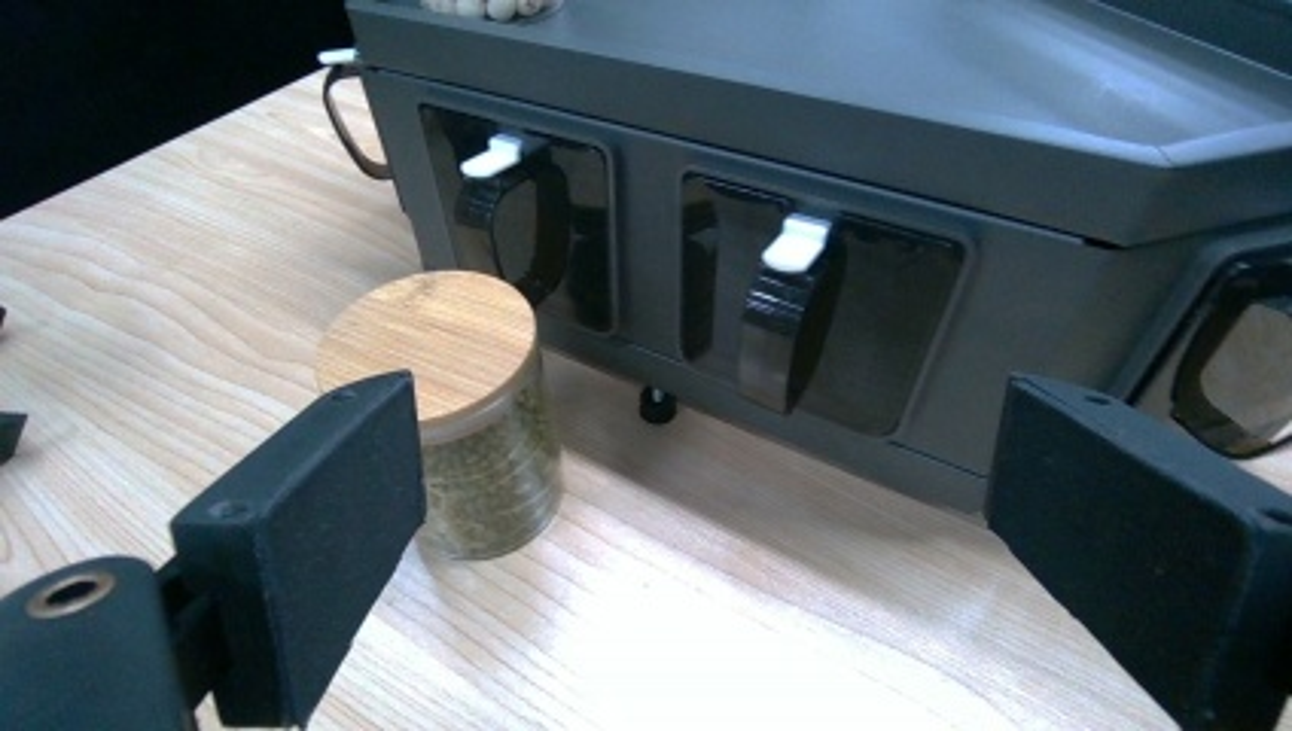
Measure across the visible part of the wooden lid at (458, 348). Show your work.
True size ≈ 6.6 cm
Edges: (321, 348), (534, 348)
Size in the image = 534 − 321 = 213 px
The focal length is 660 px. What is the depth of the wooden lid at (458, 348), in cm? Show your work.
Distance = focal length × true size ÷ size in the image = 660 × 6.6 ÷ 213 = 20.5 cm
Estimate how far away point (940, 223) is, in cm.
16.8
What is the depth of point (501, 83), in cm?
21.7
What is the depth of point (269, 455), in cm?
7.2
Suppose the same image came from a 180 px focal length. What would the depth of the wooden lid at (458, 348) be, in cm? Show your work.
Distance = focal length × true size ÷ size in the image = 180 × 6.6 ÷ 213 = 5.6 cm
